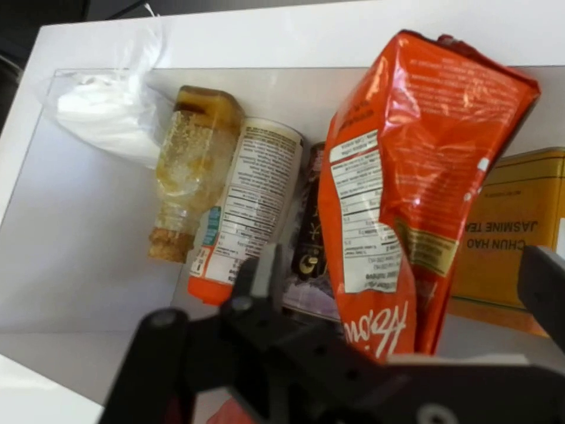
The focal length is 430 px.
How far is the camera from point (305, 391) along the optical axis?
0.092 m

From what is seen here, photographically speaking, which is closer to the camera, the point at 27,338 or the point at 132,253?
the point at 27,338

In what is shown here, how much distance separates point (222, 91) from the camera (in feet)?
0.999

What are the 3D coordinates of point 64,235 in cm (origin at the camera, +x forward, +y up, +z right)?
(37.3, -1.9, -17.9)

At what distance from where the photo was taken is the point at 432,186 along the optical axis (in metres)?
0.173

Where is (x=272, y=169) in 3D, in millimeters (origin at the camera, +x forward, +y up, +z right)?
(330, 32, -7)

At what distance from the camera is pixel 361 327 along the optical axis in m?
0.183

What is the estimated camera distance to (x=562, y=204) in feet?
0.782

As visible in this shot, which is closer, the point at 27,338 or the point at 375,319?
the point at 375,319

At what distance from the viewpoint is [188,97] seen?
1.019 feet

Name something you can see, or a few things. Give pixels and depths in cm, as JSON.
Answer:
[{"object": "corked bottle", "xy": [196, 171], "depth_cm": 29.9}, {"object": "white canister", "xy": [255, 194], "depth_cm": 32.5}, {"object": "jasmine tea tin", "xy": [511, 235], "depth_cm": 26.0}]

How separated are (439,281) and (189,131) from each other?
0.674ft

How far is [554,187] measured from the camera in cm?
24.2

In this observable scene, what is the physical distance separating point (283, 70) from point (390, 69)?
86 millimetres

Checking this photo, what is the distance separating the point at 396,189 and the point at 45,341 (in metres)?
0.298

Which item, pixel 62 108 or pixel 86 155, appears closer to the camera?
pixel 62 108

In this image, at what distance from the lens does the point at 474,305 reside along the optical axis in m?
0.271
